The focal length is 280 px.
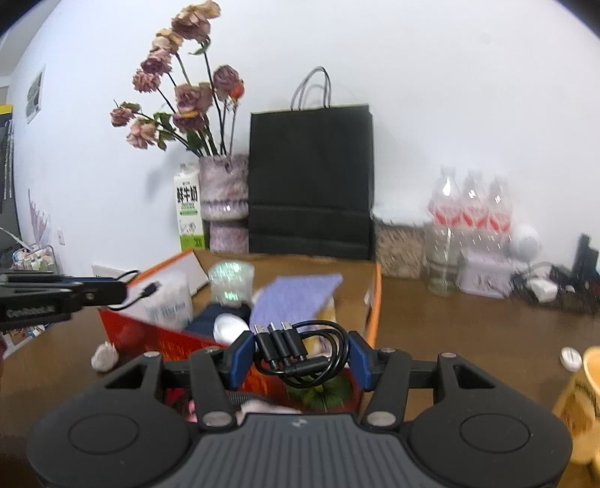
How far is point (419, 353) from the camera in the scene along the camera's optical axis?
31.3 cm

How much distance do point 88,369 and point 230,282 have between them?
231 millimetres

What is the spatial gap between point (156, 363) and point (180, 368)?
0.034 ft

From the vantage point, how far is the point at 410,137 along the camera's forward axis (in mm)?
515

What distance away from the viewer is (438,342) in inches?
12.97

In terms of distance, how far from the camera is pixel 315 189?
0.518 metres

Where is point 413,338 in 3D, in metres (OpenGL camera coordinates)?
(0.150, -0.089, -0.343)

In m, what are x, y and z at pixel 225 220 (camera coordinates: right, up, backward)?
(-0.171, 0.113, -0.607)

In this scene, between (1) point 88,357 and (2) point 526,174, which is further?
(2) point 526,174

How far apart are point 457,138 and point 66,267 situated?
190.8 centimetres

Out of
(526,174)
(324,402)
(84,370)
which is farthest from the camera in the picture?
(526,174)

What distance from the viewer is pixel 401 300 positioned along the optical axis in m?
0.440

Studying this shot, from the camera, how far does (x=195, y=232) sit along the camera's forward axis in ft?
2.199

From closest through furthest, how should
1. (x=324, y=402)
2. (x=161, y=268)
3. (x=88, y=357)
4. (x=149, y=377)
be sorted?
(x=149, y=377), (x=324, y=402), (x=88, y=357), (x=161, y=268)

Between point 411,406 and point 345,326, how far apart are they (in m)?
0.156

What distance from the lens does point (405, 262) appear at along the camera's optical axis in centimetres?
51.1

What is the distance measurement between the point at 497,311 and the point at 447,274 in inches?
4.61

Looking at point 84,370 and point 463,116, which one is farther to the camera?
point 463,116

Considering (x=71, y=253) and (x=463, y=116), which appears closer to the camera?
(x=463, y=116)

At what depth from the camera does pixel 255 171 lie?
54.6cm

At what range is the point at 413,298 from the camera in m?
0.447

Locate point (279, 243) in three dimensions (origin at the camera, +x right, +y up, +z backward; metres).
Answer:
(-0.045, 0.057, -0.579)

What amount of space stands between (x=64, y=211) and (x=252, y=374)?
152.5 cm
